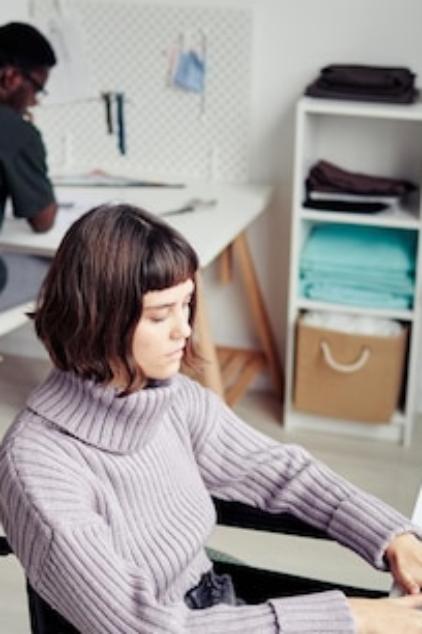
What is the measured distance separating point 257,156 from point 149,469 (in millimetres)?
2123

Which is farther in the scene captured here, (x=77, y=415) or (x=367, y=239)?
(x=367, y=239)

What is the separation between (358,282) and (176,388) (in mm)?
1771

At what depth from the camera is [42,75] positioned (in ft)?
10.5

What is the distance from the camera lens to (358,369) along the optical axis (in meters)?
3.48

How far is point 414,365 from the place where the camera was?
3.47 meters

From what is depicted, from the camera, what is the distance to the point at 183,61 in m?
3.62

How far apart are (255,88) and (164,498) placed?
2.12 metres

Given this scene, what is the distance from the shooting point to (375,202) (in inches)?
133

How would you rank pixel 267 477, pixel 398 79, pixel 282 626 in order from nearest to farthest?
pixel 282 626, pixel 267 477, pixel 398 79

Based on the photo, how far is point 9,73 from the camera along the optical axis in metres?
3.16

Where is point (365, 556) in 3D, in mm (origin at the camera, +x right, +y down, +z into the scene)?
(209, 324, 1738)

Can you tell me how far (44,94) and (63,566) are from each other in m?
2.40

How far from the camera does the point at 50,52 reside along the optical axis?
10.5ft

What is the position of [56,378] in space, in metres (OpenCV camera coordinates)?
(-0.20, 0.08, 1.63)

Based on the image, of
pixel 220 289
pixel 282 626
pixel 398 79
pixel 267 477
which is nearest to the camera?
pixel 282 626

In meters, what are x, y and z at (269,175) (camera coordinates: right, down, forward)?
(0.17, -0.41, 3.70)

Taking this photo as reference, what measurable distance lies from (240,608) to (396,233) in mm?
2145

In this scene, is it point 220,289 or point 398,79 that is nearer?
point 398,79

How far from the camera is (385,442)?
3584 mm

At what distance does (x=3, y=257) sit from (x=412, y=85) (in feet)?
3.83

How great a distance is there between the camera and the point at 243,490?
1847 millimetres
